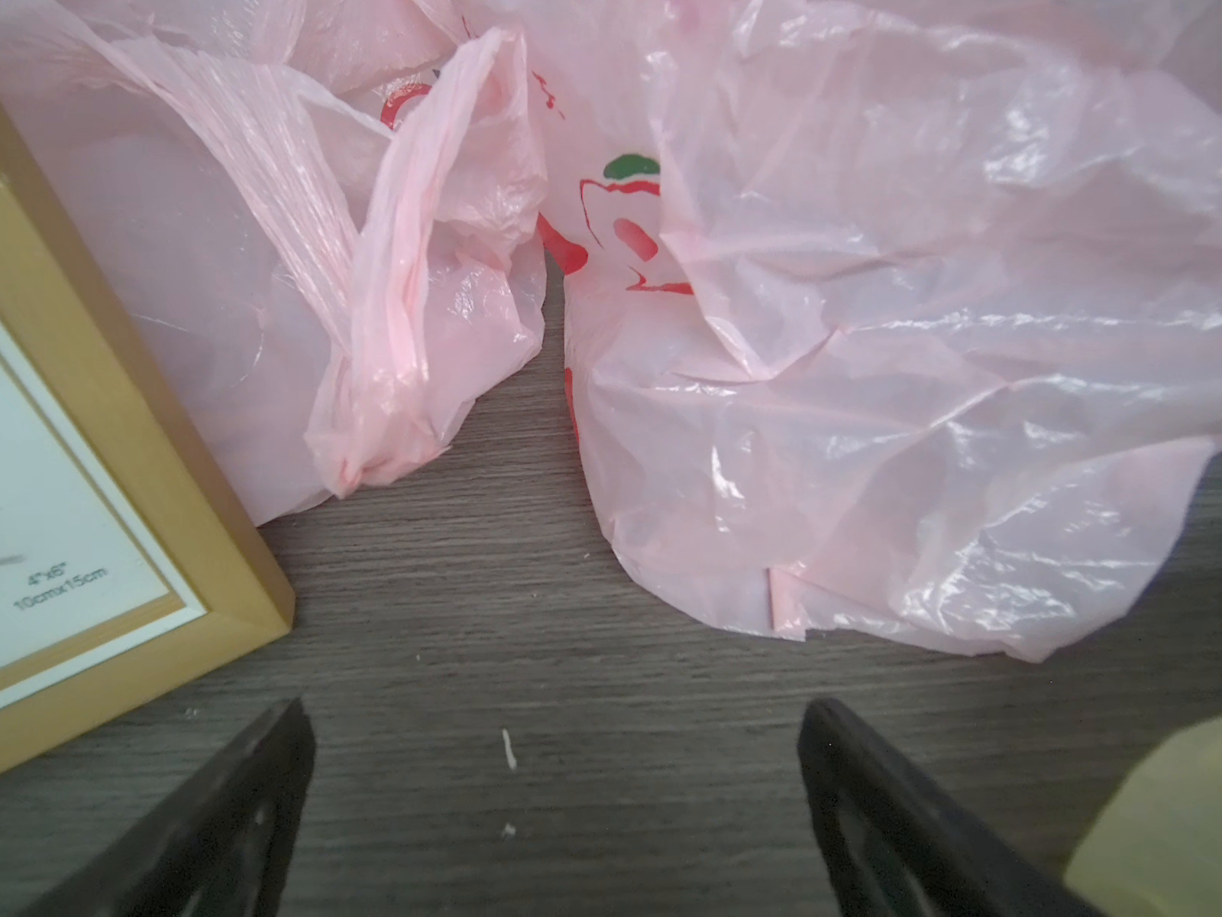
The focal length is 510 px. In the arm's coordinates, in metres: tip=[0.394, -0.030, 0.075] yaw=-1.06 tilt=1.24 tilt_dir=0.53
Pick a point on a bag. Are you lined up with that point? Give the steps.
Bag: pixel (316, 250)
Spot straight below the gripper: (555, 810)
Error right in the picture: about -0.054 m
Error up in the picture: about 0.092 m
Picture right, in the arm's axes = (cos(yaw), sin(yaw)) = (cos(-1.06), sin(-1.06)) = (0.489, -0.872)
Picture up, in the arm's axes = (-sin(yaw), cos(yaw)) = (0.872, 0.489)
Move = error right * picture right + error up * picture up = -0.054 * (0.489, -0.872) + 0.092 * (0.872, 0.489) = (0.054, 0.092) m
Goal = tip + move = (0.394, -0.030) + (0.054, 0.092) = (0.448, 0.062) m
Length of the move = sqrt(0.054^2 + 0.092^2) = 0.107 m
Lined up (within 0.02 m)? 0.107 >= 0.02, so no
